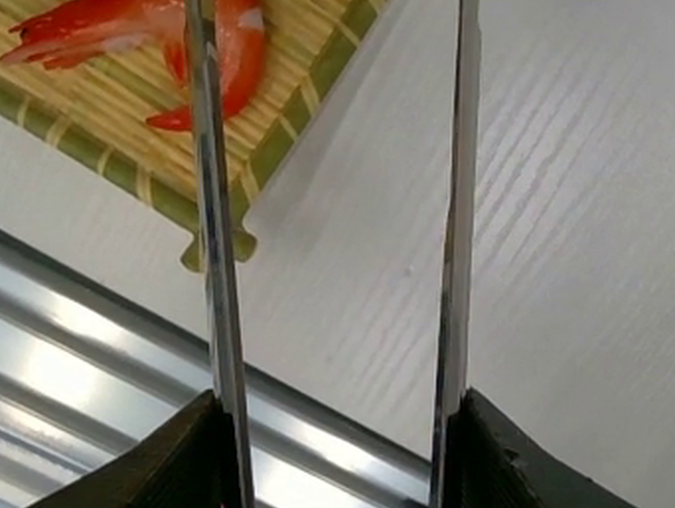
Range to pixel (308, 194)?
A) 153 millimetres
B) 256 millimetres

B

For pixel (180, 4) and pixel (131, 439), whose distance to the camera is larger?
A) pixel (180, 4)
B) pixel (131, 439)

B

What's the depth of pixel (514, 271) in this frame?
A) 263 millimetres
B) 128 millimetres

A

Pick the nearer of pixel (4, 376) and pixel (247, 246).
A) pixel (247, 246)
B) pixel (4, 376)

A

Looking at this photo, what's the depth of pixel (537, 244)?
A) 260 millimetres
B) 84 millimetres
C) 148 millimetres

A

